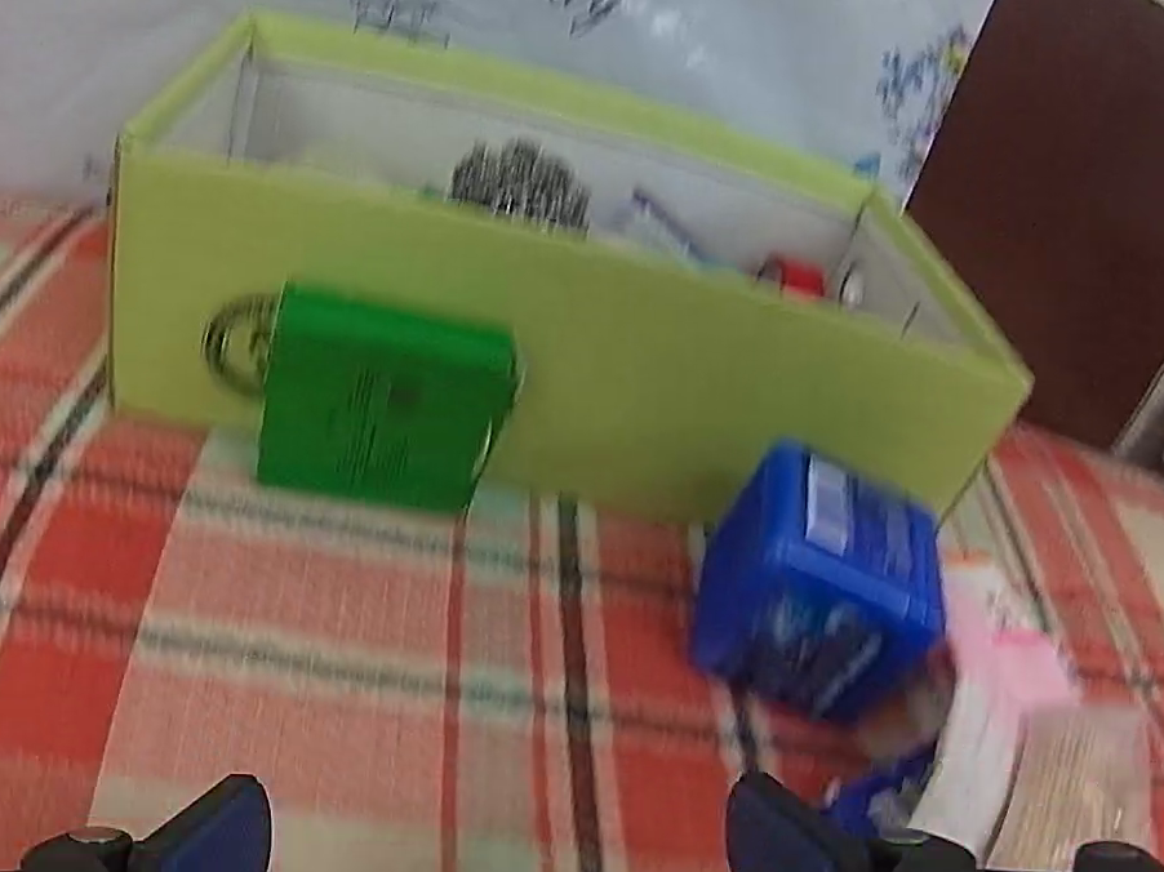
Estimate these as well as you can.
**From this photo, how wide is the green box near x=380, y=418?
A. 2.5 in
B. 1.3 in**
A

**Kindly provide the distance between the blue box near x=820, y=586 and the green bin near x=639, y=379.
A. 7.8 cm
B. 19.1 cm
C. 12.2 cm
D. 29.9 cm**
A

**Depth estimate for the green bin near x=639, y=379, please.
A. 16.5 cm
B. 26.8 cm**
B

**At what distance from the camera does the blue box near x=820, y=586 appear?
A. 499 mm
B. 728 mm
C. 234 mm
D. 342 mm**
C

